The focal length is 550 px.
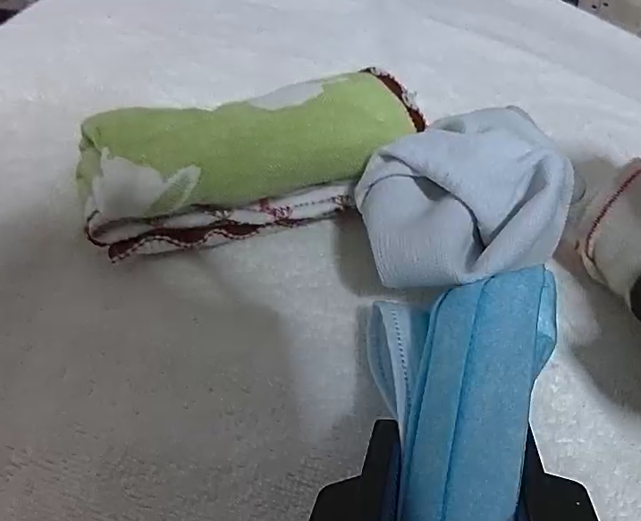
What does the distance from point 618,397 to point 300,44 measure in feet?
0.748

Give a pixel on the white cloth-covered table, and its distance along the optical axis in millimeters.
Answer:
(2,401), 121 millimeters

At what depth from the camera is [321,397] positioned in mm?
139

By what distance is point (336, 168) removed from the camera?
16.8 centimetres

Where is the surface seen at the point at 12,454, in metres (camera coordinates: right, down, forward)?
(-0.077, 0.043, 0.112)

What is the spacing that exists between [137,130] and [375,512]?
115 millimetres

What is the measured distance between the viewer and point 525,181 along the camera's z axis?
14.0 centimetres

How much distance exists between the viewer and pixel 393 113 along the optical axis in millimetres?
175

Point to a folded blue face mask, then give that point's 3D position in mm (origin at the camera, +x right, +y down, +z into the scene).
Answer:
(476, 401), at (30, 27, 101)

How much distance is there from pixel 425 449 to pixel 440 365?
20 millimetres

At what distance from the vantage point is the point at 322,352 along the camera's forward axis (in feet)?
0.489

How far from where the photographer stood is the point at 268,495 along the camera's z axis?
0.119m

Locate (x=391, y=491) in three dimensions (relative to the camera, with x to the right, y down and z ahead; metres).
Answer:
(0.011, 0.041, 0.092)

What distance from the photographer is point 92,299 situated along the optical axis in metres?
0.147

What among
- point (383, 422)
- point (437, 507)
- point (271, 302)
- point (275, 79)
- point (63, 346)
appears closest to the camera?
point (437, 507)

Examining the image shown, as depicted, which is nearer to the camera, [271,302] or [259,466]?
[259,466]

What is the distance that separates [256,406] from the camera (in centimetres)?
13.5

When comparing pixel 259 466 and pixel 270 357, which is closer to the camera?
pixel 259 466

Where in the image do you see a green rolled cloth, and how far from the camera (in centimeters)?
(234, 151), 15.0 centimeters

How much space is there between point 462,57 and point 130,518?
0.299 metres
